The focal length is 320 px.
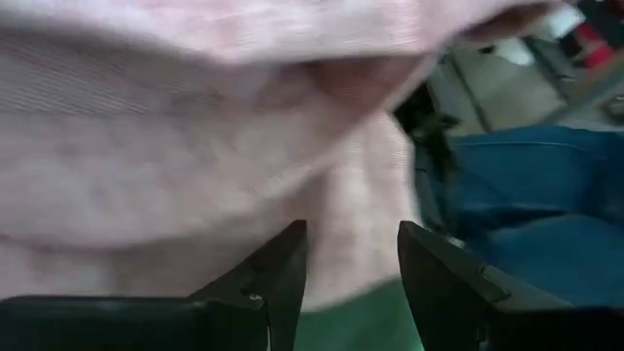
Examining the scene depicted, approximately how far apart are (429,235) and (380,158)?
4.8cm

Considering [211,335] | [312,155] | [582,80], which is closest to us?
[211,335]

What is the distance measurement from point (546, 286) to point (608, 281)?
0.333 feet

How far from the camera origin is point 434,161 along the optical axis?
26.2cm

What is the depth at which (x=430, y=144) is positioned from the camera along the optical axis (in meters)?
0.262

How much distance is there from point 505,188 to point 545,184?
0.073 m

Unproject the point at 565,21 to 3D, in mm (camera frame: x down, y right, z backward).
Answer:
(-1243, 1984, -2475)

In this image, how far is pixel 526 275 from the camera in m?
0.430

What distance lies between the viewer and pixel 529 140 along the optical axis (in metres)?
0.567

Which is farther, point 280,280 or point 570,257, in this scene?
point 570,257

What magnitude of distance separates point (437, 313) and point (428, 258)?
0.013 meters

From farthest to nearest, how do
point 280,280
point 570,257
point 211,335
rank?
point 570,257, point 280,280, point 211,335

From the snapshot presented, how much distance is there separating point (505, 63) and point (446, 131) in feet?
10.543

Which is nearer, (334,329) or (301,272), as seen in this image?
(301,272)

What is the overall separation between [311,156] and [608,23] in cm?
303.3

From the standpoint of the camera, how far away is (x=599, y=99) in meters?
1.652

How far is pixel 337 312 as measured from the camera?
0.163m

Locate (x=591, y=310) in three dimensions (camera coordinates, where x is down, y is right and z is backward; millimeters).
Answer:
(16, 33, -37)

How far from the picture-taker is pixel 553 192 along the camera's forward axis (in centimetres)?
54.2

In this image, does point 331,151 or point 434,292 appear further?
point 331,151

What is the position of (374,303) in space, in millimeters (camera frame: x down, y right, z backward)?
(68, 33, -172)

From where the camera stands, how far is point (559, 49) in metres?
2.213

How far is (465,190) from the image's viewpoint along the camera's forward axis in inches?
21.55
